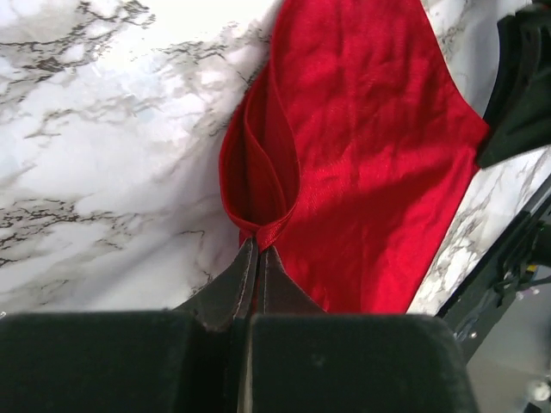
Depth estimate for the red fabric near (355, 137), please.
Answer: I'd say 23.4 centimetres.
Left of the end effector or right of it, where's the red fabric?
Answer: The red fabric? right.
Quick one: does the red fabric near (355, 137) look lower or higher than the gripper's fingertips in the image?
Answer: In the image, the red fabric near (355, 137) appears higher than the gripper's fingertips.
